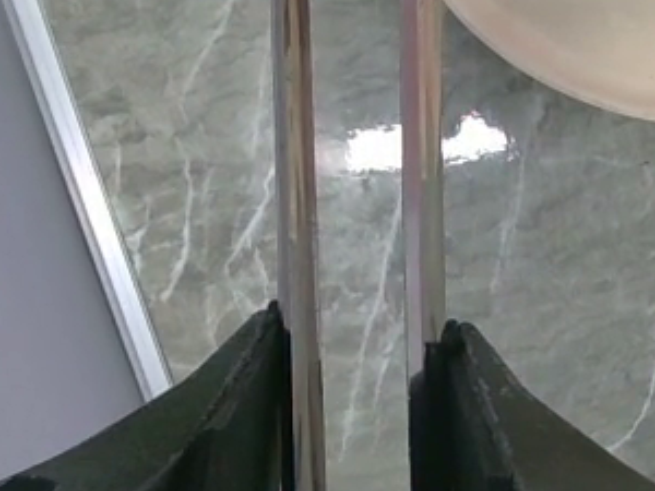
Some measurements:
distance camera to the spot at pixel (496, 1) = 24 cm
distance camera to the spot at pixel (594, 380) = 30 cm
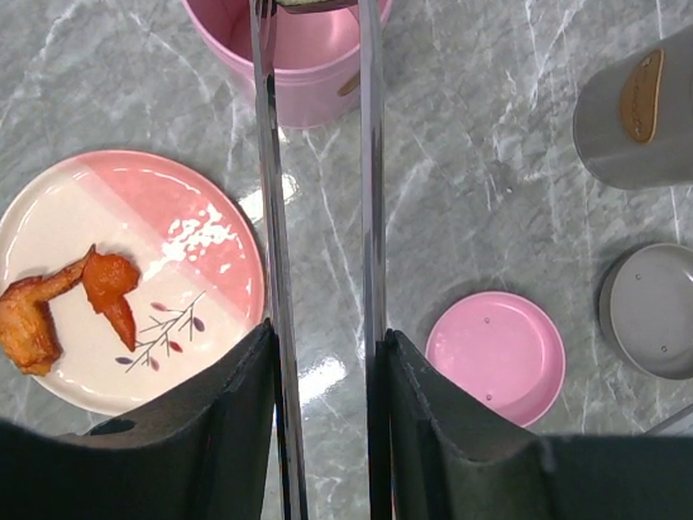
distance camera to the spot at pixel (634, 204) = 41 cm
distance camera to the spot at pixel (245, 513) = 10 cm
